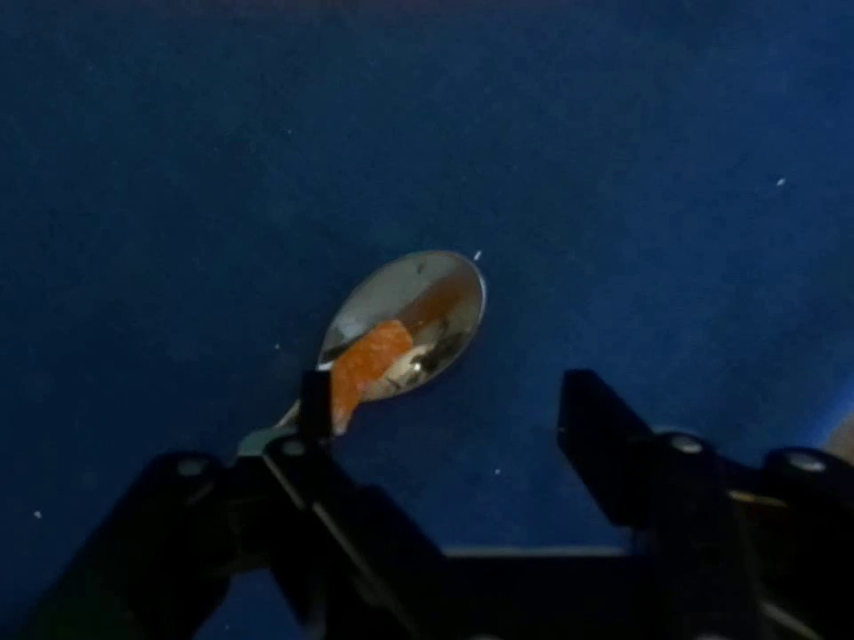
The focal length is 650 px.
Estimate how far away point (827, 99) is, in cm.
18.7
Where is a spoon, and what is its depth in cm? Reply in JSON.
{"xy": [423, 292], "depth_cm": 19.0}
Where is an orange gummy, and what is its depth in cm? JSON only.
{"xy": [381, 348], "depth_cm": 18.1}
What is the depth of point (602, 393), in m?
0.148
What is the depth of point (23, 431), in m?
0.205
